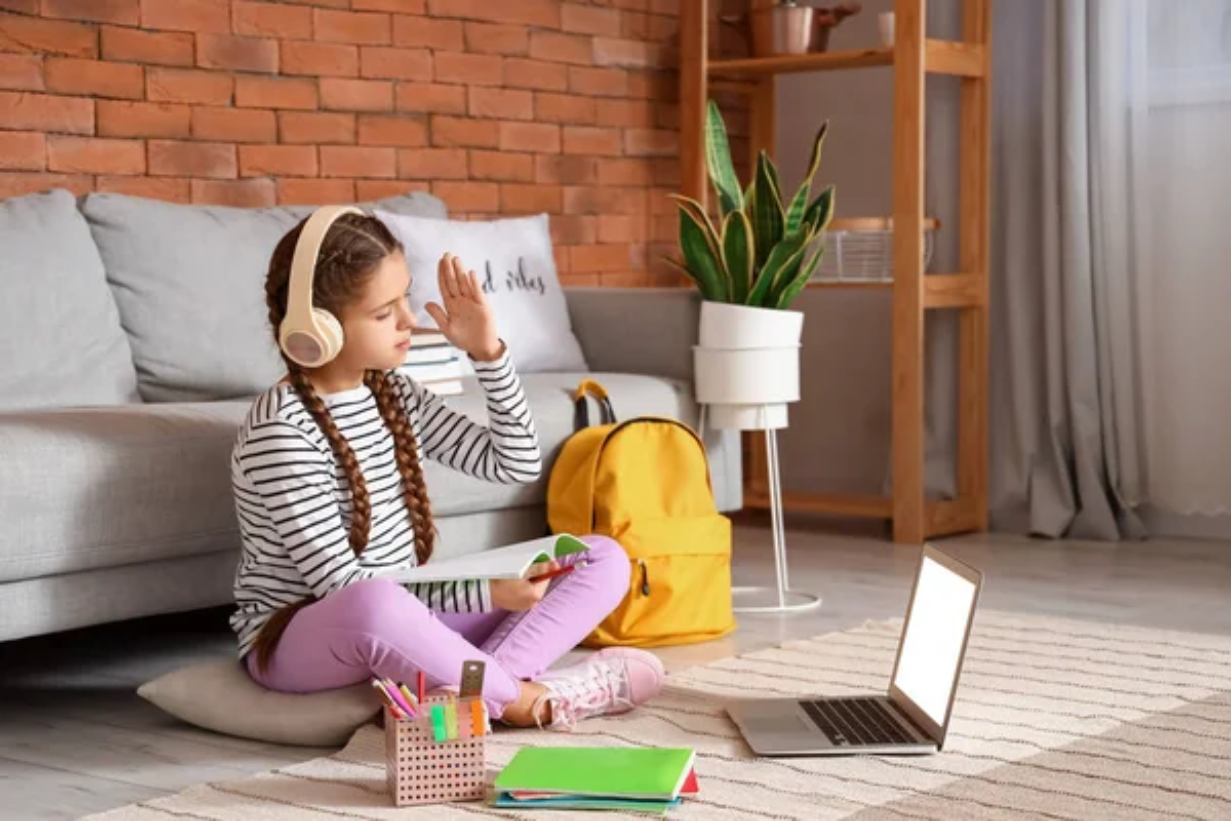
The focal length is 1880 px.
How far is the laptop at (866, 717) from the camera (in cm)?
246.5
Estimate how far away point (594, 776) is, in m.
2.19
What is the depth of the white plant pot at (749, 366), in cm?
359.8
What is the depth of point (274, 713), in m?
2.56
